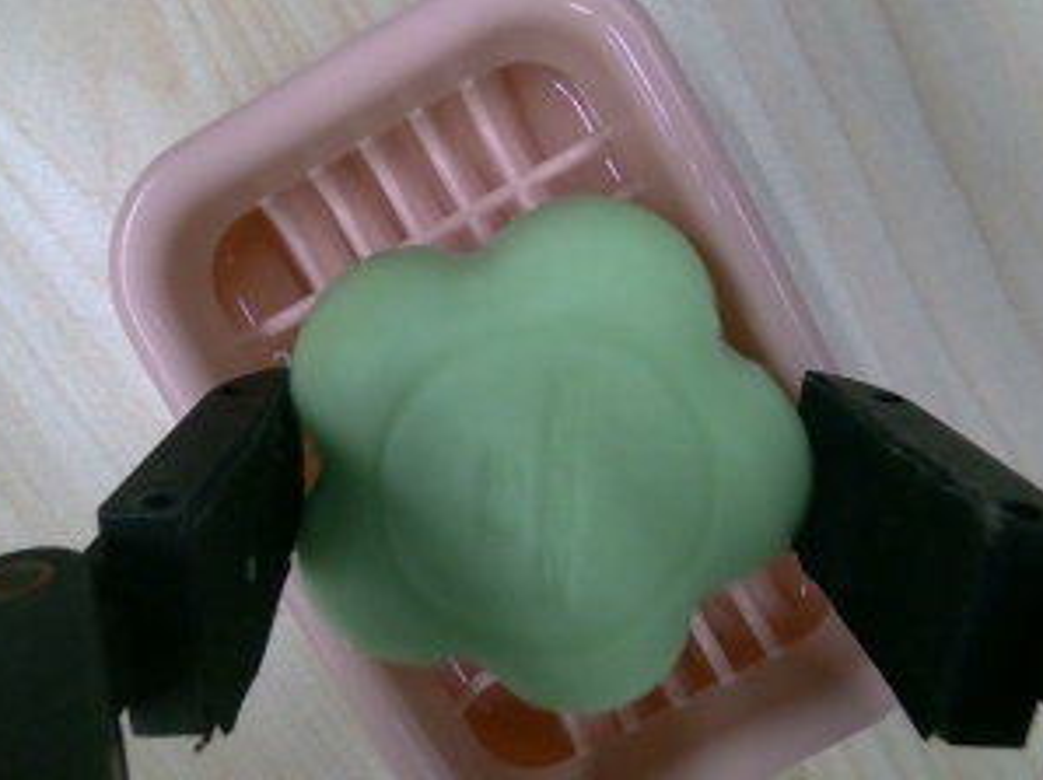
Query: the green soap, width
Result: approximately 5.1 cm
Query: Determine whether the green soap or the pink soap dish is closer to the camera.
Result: the green soap
